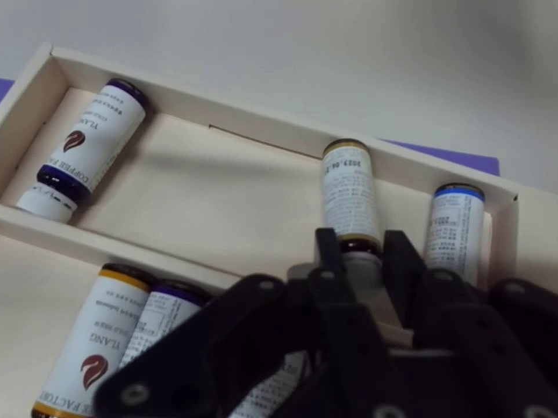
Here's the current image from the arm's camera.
| physical length of the bottle at (77, 164) (metres) | 0.08 |
| camera-to-bottle at (77, 164) distance (metres) | 0.19 |
